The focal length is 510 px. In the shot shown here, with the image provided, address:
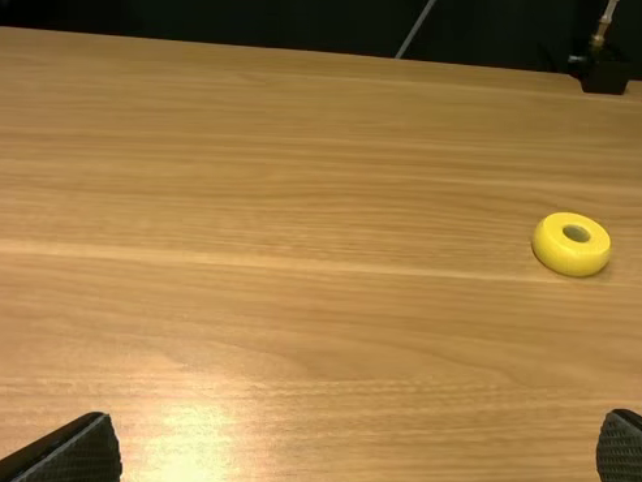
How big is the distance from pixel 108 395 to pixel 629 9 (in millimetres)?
721

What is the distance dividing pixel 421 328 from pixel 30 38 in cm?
53.8

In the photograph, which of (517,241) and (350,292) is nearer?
(350,292)

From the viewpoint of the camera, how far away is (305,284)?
300 millimetres

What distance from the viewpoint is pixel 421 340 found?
0.27 metres

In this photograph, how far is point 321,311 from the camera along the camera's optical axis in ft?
0.93

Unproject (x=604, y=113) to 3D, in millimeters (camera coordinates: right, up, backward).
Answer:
(287, 129, -502)

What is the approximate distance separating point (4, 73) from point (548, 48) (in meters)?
0.59

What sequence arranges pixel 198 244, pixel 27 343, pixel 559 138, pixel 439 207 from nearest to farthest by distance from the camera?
pixel 27 343 < pixel 198 244 < pixel 439 207 < pixel 559 138

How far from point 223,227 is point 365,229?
9.3cm

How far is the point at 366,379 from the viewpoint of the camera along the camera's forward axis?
0.817 feet

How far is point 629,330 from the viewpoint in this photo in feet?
0.92

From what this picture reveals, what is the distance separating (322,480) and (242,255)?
0.15 m

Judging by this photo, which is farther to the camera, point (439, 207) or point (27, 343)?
point (439, 207)

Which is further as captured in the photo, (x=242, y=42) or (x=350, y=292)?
(x=242, y=42)

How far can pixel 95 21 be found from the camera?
63.5 centimetres

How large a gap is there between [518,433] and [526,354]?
0.161ft

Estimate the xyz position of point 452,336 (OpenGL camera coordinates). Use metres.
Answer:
(0.072, -0.052, -0.273)

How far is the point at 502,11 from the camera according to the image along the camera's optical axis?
0.60 metres

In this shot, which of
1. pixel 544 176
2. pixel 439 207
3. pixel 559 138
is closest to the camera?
pixel 439 207

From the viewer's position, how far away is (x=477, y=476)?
0.21 meters

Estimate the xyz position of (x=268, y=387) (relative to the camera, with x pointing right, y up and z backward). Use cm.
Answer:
(-2.5, -7.1, -24.4)

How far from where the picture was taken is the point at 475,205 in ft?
1.21
